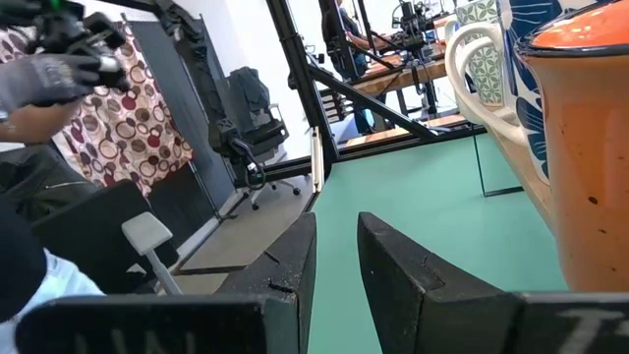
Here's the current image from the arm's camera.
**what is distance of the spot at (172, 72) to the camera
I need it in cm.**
213.2 centimeters

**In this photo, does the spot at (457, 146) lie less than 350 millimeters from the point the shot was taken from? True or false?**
false

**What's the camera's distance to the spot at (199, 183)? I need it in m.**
2.242 meters

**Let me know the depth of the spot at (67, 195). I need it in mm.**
878 millimeters

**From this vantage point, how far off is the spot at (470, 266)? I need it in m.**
0.341 meters

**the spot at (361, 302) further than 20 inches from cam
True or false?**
false

